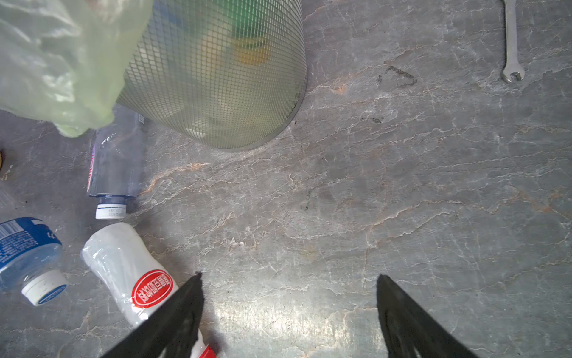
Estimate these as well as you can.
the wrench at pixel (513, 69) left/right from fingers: Right: 10.9 inches
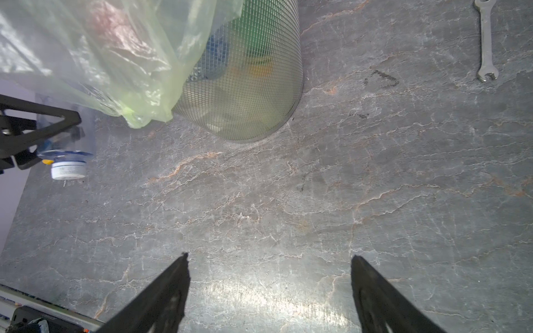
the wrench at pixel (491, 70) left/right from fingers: Right: 12.1 inches
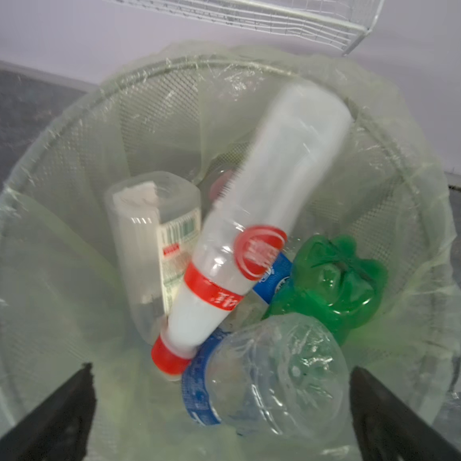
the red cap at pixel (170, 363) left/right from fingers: Left: 1.4 inches
